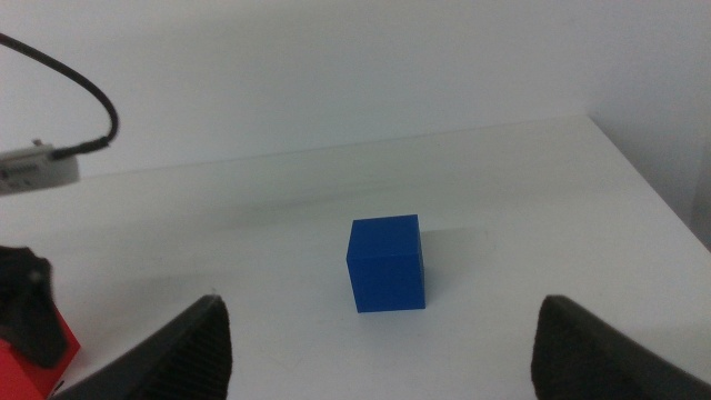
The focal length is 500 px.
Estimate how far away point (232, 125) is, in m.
0.65
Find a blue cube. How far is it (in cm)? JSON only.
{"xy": [387, 263], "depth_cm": 33.4}
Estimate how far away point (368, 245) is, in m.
0.35
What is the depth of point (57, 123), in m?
0.67
